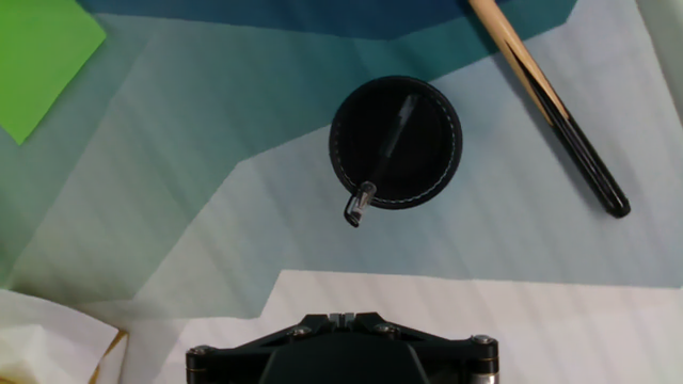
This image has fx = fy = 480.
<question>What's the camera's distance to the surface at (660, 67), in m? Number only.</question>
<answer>0.388</answer>
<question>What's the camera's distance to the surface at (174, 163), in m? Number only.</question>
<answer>0.447</answer>
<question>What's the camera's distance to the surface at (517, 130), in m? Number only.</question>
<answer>0.409</answer>
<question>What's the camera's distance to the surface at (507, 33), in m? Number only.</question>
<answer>0.382</answer>
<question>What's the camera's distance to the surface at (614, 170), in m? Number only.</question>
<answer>0.409</answer>
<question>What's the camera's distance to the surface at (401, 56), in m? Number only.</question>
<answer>0.406</answer>
